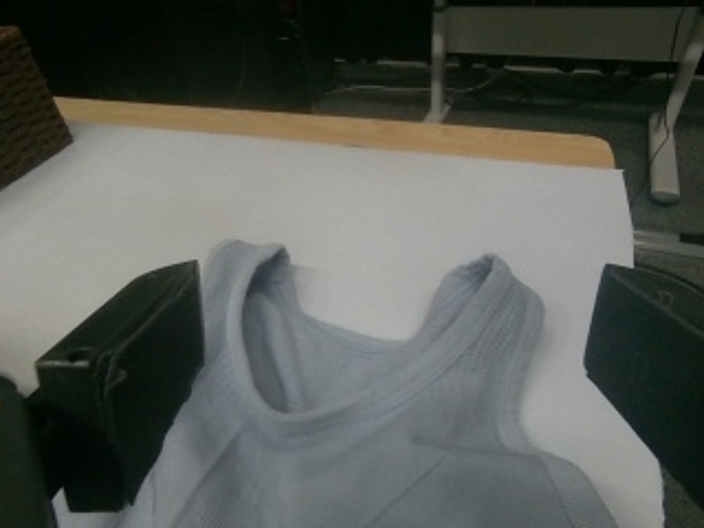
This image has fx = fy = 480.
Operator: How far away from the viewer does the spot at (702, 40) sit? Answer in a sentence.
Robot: That's 1323 mm.
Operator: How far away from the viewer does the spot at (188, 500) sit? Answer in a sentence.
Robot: The camera is 228 mm from the spot at (188, 500).
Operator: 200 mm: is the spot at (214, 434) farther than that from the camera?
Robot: Yes
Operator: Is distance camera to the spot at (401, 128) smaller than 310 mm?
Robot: No
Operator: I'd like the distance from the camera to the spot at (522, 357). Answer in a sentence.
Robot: It's 270 mm away.
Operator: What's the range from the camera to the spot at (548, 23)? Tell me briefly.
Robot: 1473 mm or so.
